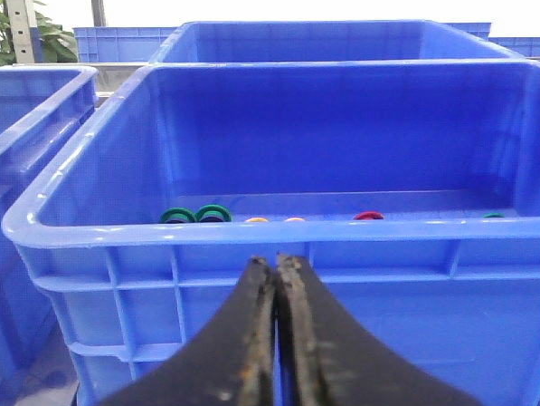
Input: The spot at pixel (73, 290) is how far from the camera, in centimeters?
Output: Its depth is about 21.5 cm.
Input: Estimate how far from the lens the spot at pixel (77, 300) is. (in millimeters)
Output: 222 mm, roughly.
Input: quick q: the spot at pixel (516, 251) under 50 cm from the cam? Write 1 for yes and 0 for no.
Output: 1
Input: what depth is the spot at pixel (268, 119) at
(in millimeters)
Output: 495 mm or so.
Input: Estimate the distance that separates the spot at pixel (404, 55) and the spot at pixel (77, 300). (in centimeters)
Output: They're about 72.5 cm apart.
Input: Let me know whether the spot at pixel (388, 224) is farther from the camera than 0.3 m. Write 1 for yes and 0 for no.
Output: 0
